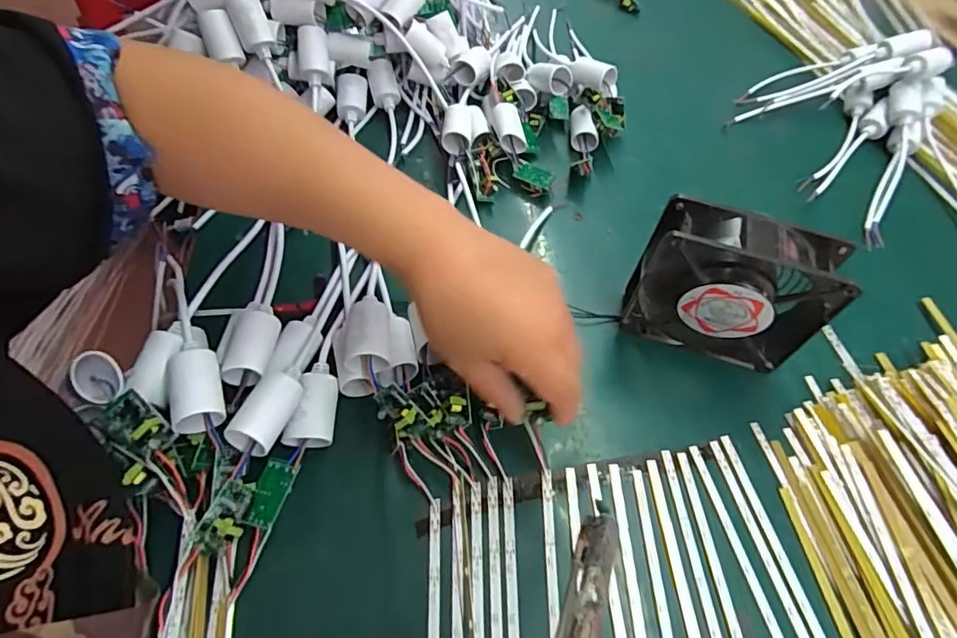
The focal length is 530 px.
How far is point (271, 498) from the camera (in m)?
0.32
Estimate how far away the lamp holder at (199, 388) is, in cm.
31.7
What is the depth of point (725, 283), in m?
0.35
